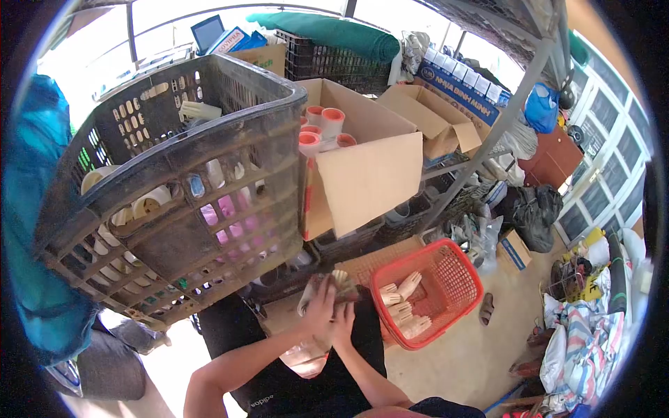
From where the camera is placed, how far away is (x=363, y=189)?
0.306 meters

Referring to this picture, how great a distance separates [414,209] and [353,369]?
882 millimetres

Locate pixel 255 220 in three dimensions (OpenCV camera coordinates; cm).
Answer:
(-9.2, 1.2, 25.1)

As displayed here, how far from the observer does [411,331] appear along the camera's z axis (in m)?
0.649

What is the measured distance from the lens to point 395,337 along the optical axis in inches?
22.17

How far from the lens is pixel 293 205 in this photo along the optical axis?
288 mm

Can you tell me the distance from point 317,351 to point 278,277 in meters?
0.445

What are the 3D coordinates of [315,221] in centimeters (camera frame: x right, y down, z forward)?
(-2.6, 1.9, 36.6)

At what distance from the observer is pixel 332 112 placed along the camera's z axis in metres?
0.466

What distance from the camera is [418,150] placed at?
0.361 metres

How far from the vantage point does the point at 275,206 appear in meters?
0.260

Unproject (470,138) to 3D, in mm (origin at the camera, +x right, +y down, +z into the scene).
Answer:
(407, -210, 509)

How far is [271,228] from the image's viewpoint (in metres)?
0.289

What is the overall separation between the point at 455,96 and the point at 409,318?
0.878m

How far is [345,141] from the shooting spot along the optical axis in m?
0.482
